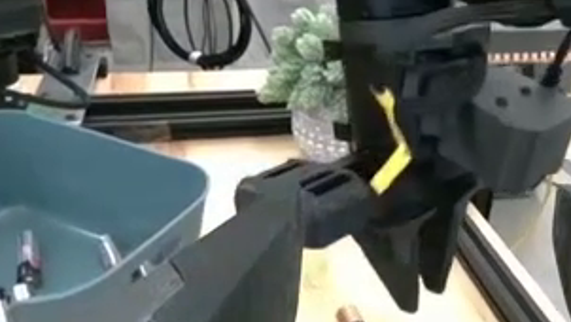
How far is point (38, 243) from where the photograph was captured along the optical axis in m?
0.461

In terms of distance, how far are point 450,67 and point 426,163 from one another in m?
0.049

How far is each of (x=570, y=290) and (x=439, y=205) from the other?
0.203 metres

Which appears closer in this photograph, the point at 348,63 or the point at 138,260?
the point at 348,63

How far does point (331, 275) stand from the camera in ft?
1.446

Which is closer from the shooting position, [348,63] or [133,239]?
[348,63]

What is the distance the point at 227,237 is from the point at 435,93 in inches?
7.74

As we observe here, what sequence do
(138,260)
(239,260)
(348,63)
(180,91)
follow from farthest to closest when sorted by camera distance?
(180,91) → (138,260) → (348,63) → (239,260)

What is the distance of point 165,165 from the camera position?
0.421 metres

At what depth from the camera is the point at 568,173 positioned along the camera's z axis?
228.2 cm

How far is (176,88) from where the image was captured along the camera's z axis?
0.700m

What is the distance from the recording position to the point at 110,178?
17.65 inches

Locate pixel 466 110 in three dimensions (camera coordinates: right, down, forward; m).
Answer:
(0.080, -0.022, 0.262)

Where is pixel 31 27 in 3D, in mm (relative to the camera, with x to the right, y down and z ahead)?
(-218, -117, 551)

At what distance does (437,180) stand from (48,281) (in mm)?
275

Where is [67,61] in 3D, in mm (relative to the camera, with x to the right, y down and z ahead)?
(-233, -109, 688)

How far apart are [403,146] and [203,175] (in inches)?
6.40

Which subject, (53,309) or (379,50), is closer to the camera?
(379,50)

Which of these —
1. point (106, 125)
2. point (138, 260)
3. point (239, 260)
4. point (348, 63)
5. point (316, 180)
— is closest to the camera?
point (239, 260)

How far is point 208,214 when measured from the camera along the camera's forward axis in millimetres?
503

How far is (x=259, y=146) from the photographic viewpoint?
600mm

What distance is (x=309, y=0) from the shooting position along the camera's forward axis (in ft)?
7.432

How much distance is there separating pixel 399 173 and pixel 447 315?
170 mm
